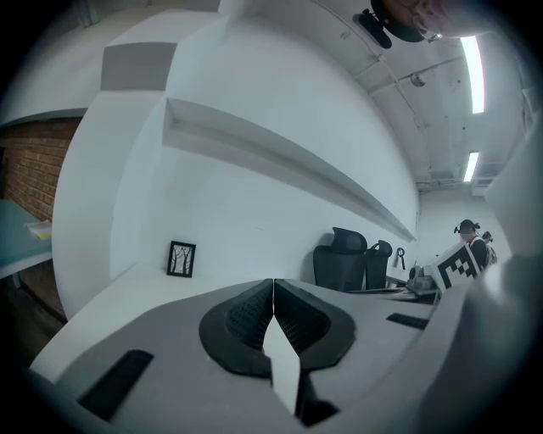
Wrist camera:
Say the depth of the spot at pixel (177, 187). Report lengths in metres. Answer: 0.494 m
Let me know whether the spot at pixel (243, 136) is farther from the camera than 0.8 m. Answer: Nope
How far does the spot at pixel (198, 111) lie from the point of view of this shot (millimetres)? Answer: 413 mm
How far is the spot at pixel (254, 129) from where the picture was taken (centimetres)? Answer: 51.4 cm
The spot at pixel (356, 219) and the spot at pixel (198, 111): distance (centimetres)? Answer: 138.2 cm
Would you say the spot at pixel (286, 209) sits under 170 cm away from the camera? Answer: Yep
